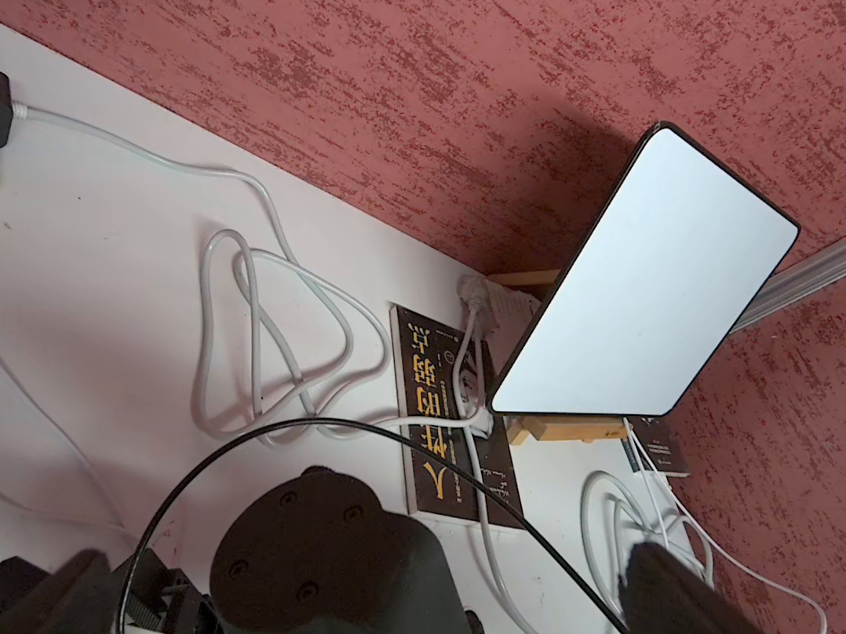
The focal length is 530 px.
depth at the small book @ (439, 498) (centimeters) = 49
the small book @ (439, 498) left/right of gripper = right
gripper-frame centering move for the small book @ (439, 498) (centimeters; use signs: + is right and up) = [7, -31]
